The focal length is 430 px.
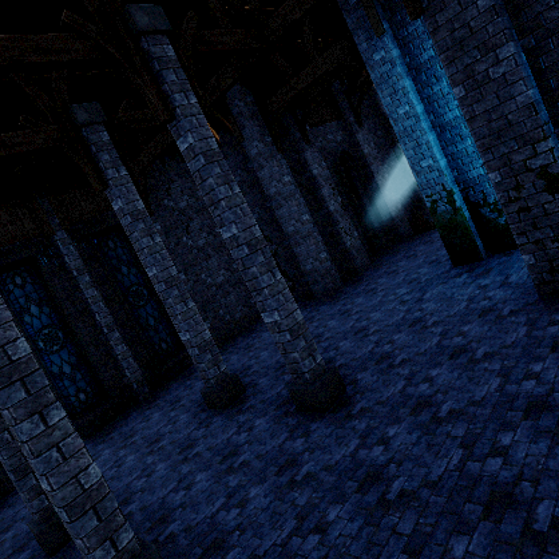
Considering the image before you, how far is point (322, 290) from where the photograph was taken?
15.3 metres

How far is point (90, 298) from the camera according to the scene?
12759 millimetres

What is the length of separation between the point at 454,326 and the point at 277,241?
8.90 m

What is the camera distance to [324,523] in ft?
16.1

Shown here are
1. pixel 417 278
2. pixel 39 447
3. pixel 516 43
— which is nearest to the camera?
pixel 39 447

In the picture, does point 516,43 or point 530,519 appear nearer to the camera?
point 530,519

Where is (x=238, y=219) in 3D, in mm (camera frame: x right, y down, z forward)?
(-689, -997, 7065)

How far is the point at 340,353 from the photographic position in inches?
380

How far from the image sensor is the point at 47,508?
700 cm

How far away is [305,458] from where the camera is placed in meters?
6.33

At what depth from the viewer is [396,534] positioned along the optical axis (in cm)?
435

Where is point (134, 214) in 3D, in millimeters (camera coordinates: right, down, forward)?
(-3171, -1422, 9169)

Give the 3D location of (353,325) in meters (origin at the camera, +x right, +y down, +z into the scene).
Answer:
(1.88, 1.17, 11.08)

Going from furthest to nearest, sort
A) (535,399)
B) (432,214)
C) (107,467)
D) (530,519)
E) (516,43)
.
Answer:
(432,214), (107,467), (516,43), (535,399), (530,519)

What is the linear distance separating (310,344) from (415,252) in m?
9.72

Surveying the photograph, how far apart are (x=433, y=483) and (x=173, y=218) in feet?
41.8

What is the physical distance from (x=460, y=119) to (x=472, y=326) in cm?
551

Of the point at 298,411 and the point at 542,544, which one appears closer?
the point at 542,544

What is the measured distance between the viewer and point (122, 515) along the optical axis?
495 cm

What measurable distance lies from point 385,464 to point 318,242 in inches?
413

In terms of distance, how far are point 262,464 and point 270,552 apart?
1849 mm

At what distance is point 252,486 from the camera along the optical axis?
6.26 m

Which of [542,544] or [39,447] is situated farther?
[39,447]
